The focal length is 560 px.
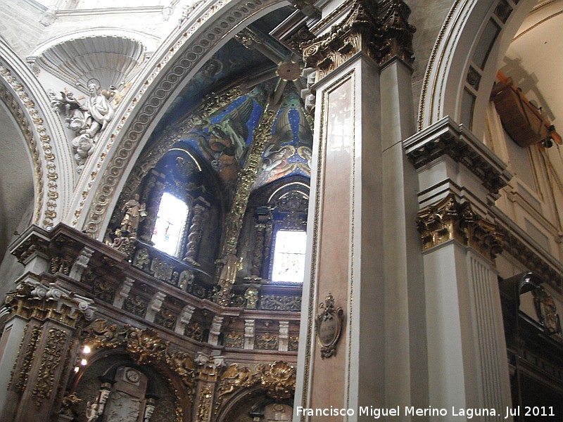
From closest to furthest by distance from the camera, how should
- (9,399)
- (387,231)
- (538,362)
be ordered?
(387,231) < (538,362) < (9,399)

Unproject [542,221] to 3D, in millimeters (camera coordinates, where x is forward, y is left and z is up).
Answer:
(8945, -4135, -173)

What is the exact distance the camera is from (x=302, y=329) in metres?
4.48

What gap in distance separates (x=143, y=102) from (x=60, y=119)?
1809 millimetres

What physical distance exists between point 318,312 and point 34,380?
20.8 ft

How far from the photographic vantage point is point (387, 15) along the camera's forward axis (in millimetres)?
5816

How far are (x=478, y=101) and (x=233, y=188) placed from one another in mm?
8557

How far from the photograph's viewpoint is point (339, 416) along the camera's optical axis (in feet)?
12.3

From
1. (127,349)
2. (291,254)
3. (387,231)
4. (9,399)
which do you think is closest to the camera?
(387,231)

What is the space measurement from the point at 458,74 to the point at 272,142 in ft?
27.8

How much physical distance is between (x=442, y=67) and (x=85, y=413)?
26.2ft

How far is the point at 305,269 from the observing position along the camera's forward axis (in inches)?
188

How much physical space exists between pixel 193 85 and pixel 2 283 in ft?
19.7

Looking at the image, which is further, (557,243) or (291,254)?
(291,254)

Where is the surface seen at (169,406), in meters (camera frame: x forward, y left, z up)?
(10.63, 2.12, -3.68)

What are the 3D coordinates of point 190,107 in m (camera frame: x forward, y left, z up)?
(12.30, 1.99, 2.26)

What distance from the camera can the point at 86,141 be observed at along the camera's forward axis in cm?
1153

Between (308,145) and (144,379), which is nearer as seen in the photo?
(144,379)

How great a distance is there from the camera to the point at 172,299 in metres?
11.3

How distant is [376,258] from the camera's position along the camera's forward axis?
14.5 ft

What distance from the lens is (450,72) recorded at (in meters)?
5.31

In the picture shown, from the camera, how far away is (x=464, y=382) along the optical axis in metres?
3.72

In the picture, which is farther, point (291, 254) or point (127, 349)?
point (291, 254)
